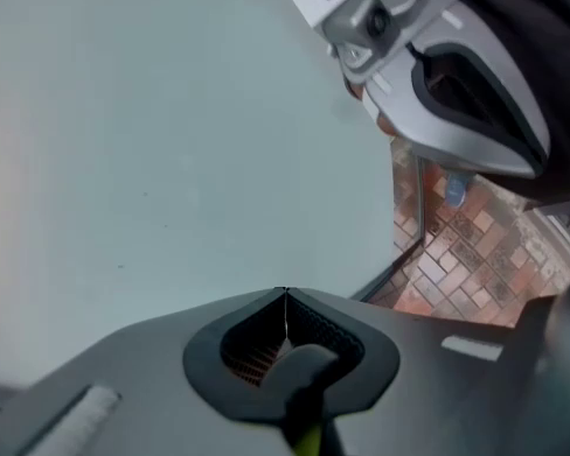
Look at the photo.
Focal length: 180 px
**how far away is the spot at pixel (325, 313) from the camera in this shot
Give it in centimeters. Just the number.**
8

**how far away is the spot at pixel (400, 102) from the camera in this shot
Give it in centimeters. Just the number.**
7

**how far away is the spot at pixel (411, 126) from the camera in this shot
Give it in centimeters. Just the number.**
7

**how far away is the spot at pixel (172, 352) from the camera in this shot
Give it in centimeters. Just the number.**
5

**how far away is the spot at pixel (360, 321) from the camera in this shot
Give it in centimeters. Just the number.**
7

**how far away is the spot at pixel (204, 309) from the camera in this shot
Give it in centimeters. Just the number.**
8

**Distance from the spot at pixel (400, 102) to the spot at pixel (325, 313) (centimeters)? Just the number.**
12

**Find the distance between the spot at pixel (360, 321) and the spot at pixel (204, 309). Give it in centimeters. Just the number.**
7

